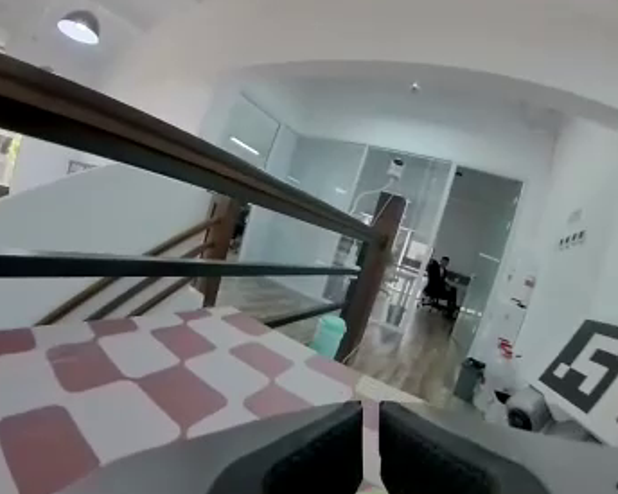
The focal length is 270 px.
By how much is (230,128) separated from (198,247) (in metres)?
1.905

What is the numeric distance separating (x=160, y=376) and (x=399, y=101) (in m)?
3.886

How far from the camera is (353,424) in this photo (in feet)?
0.275

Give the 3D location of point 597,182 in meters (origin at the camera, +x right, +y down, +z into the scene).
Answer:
(1.826, -0.488, 1.142)

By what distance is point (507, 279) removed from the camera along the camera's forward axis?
7.406 ft

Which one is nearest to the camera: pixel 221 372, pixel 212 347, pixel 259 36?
pixel 221 372

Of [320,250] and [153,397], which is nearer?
[153,397]

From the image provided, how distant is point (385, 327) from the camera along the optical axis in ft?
10.924

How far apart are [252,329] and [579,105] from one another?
193.5 cm

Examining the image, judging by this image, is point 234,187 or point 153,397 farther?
point 234,187

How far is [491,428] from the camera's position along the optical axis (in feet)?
0.200

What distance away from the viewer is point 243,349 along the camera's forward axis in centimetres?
37.7

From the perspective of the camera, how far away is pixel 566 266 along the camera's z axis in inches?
51.67

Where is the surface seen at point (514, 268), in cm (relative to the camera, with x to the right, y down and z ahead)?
(205.9, 18.8, 223.0)

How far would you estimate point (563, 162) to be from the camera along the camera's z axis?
6.309 feet

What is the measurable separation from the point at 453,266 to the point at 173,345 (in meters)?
3.747

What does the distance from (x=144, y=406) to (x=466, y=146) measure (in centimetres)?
360.4

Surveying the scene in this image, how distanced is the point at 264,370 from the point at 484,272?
344.3cm

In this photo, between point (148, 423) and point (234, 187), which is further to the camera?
point (234, 187)

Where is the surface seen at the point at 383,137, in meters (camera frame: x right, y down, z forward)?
(0.948, -1.488, 3.430)

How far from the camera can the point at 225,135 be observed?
3300 mm

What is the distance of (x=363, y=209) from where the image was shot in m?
3.599

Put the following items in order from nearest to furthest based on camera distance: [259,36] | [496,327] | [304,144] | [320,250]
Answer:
1. [496,327]
2. [259,36]
3. [320,250]
4. [304,144]
